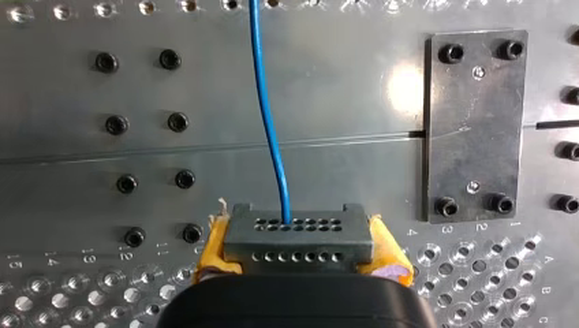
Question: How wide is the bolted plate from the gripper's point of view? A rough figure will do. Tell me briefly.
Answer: Roughly 51 mm.

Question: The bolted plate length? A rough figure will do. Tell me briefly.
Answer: It's 99 mm long.

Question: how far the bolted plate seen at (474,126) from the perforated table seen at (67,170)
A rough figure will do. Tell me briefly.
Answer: It's about 213 mm.

